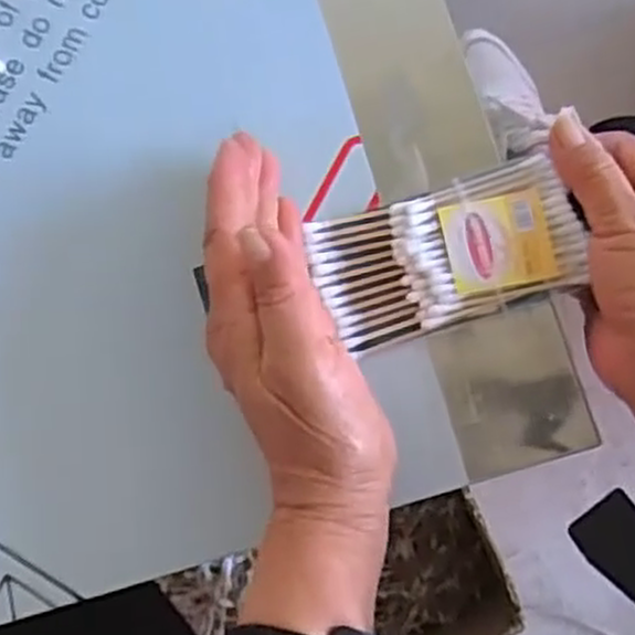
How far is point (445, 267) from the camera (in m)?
0.365
